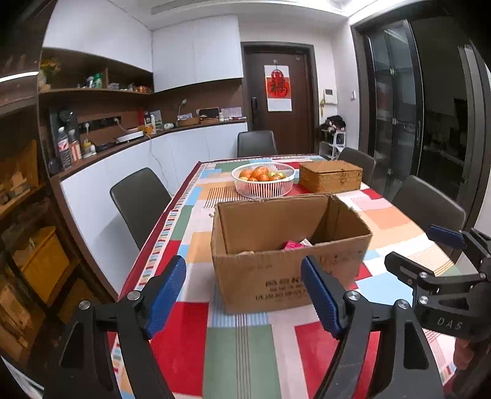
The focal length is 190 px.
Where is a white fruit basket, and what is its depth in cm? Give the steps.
Pixel: (275, 189)
Edges: (234, 182), (293, 178)
Size in the image = √((293 - 234)² + (182 - 178)²) = 59 px
True size ≈ 22.2 cm
Distance from the camera = focal length × true size / size in the image = 190 × 22.2 / 59 = 71.5 cm
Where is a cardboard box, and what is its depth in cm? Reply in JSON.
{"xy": [261, 280], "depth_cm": 24.8}
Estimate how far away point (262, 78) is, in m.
2.059
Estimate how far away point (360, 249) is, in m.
0.234
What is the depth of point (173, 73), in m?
1.592
